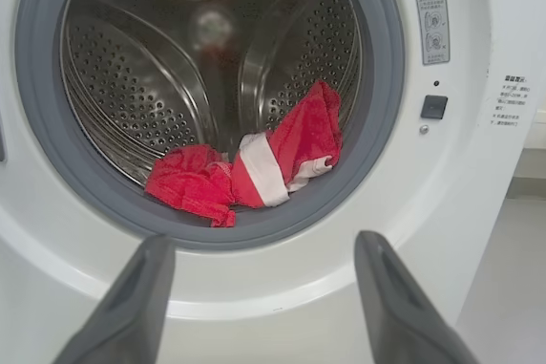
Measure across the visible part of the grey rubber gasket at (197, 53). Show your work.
True size ~ 34.0 cm
Edges: (15, 53), (404, 53)
Size in the image = 404 - 15 = 389 px
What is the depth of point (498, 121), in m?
0.449
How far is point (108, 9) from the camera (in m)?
0.727
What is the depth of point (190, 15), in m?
0.740
